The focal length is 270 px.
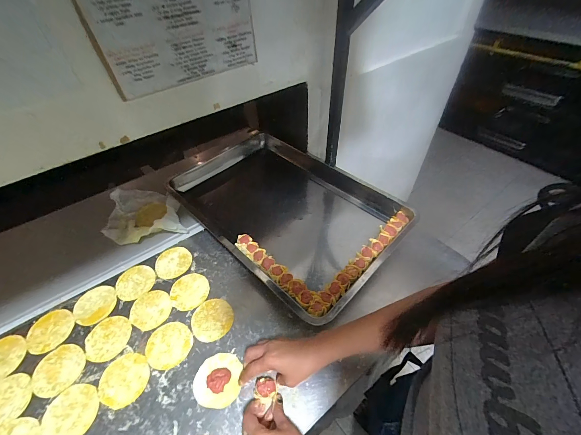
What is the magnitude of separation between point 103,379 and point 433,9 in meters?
1.150

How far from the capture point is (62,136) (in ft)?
1.475

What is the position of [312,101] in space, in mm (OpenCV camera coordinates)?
(61, -322, 742)

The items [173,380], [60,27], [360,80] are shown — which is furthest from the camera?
[360,80]

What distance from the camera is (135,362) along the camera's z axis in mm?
488

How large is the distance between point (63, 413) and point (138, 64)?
0.589 m

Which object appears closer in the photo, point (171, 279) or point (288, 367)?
point (288, 367)

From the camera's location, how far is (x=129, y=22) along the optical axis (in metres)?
0.409

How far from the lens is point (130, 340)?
51.4cm

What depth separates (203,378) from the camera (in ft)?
1.531

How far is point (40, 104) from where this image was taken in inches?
16.25

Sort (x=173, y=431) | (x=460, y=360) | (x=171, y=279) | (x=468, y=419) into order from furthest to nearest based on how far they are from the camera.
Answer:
(x=171, y=279) > (x=173, y=431) > (x=460, y=360) > (x=468, y=419)

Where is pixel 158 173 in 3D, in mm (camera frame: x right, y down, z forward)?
(-450, -149, 917)

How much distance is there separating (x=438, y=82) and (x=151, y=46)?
108.0 cm

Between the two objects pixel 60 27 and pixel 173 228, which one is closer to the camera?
pixel 60 27

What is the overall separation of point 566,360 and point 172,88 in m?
0.609

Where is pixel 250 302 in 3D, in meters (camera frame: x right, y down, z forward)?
(-0.084, 0.178, 0.558)

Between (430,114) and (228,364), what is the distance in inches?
51.17

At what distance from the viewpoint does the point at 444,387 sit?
0.662ft

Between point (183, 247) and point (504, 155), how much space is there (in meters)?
2.471

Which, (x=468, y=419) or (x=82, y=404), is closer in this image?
(x=468, y=419)

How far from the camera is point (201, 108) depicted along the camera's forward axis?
55.8 centimetres

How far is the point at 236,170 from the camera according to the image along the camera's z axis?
0.845 metres
